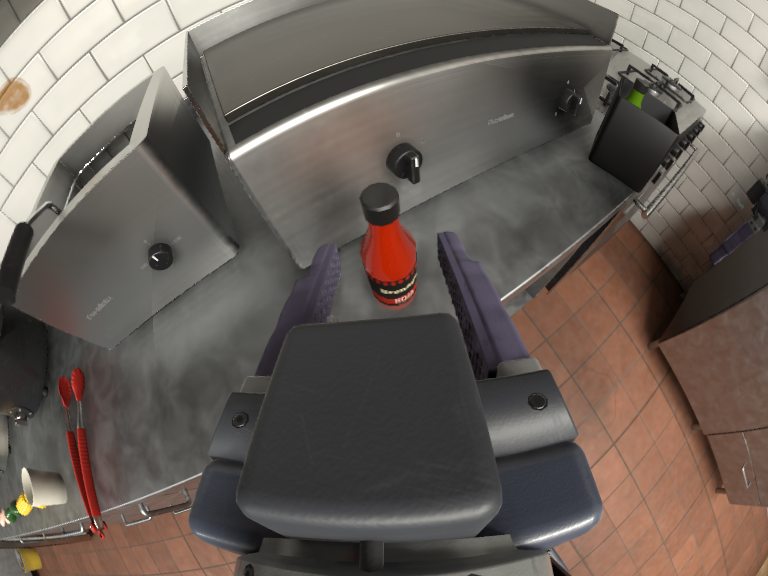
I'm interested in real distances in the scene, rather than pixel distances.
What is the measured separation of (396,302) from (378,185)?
125mm

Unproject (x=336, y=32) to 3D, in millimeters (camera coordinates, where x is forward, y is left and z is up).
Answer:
(239, 53, 284)

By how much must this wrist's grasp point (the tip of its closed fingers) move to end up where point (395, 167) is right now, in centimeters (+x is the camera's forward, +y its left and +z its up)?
(8.1, -0.8, 8.6)

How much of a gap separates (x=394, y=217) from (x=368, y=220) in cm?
1.6

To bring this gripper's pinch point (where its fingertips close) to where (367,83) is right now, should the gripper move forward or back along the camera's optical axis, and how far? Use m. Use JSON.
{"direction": "forward", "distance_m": 0.023}

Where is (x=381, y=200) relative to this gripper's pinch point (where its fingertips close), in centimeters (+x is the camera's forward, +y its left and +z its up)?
(0.1, 0.4, 3.0)

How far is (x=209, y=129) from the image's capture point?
6.07 inches

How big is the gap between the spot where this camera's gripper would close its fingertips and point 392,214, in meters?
0.024

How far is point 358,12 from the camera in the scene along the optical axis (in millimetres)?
277

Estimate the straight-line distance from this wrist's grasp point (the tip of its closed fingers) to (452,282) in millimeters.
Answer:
52

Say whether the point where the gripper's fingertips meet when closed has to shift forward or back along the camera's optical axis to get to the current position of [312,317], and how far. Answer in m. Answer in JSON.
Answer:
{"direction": "back", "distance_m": 0.058}

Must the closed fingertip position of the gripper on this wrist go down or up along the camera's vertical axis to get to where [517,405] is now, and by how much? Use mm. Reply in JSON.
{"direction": "down", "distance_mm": 46}

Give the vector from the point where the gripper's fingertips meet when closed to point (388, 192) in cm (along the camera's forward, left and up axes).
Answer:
(0.3, 0.0, 3.6)

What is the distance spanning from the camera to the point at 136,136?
167mm

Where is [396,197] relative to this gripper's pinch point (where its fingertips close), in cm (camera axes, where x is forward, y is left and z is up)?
(0.2, -0.5, 3.2)

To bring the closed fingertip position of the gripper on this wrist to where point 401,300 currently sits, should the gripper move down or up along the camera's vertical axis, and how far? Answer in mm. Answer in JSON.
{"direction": "down", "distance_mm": 33}

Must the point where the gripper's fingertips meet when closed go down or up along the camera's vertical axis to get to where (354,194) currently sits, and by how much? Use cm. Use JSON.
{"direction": "up", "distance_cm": 6.7}

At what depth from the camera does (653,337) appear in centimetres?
103.7

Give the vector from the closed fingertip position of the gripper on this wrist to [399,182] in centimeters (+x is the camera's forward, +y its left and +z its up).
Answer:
(11.9, -1.3, 8.6)
